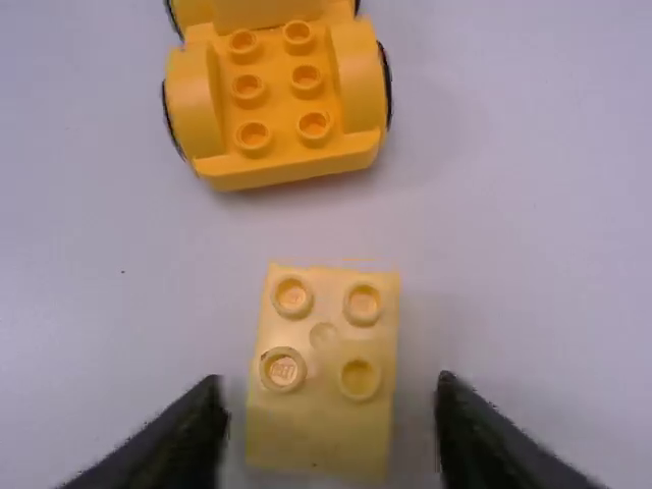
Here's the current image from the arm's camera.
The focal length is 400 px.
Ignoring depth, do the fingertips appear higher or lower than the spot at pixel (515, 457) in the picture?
higher
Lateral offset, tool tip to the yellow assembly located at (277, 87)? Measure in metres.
left by 0.015 m
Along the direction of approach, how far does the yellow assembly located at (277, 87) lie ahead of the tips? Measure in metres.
0.050 m
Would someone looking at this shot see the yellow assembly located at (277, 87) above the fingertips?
yes
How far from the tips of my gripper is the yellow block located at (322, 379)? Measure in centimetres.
1.2 cm
